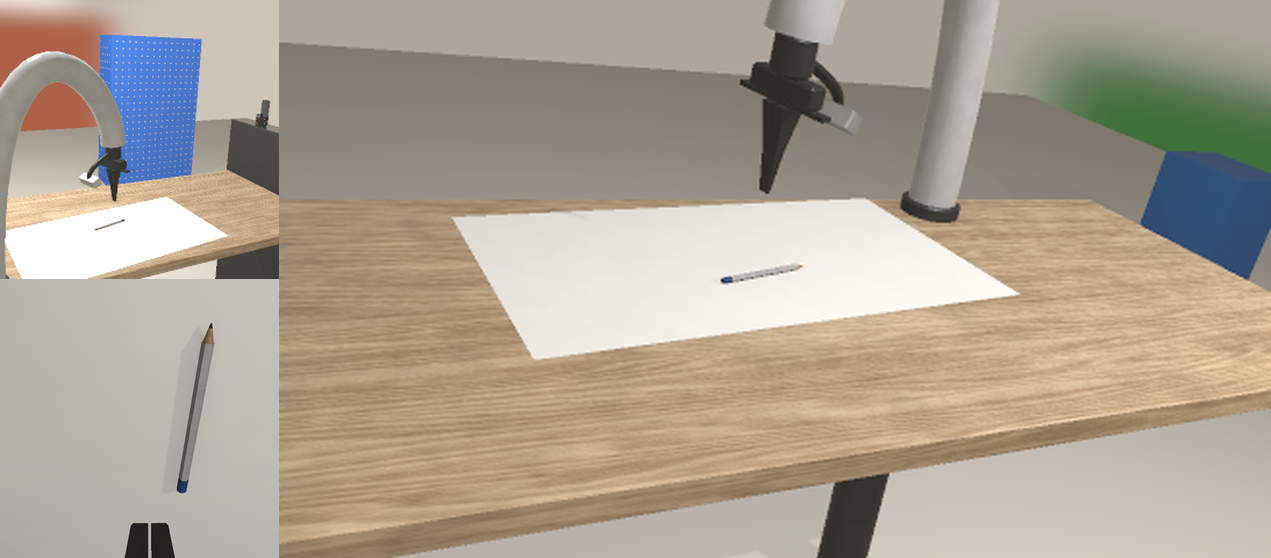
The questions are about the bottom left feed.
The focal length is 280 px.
Say the depth of the pencil @ [196, 409]. Use cm. No need to be exact. Just the number.
18
Say the depth of pixel [30, 465]. Use cm. No need to be exact. Just the number.
22
Say the depth of pixel [176, 433]. Use cm. No need to be exact. Just the number.
19
Say the depth of pixel [19, 422]. Use cm. No need to be exact. Just the number.
20
Say the depth of pixel [100, 498]. Use cm. No need to be exact. Just the number.
23
Say the depth of pixel [74, 342]. Use cm. No need to be exact. Just the number.
17
